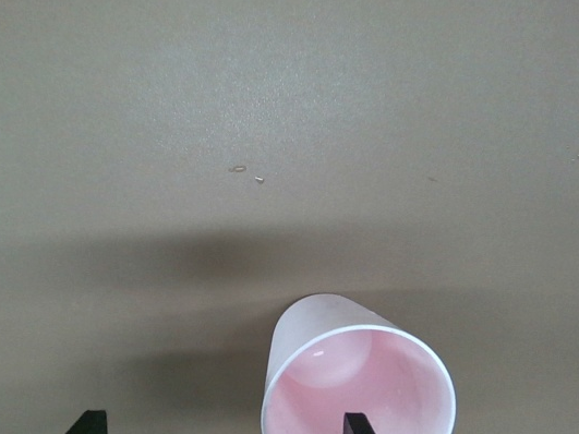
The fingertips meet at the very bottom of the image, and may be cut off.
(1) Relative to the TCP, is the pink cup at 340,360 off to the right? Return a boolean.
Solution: true
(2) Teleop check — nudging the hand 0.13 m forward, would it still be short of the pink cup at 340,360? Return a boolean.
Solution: false
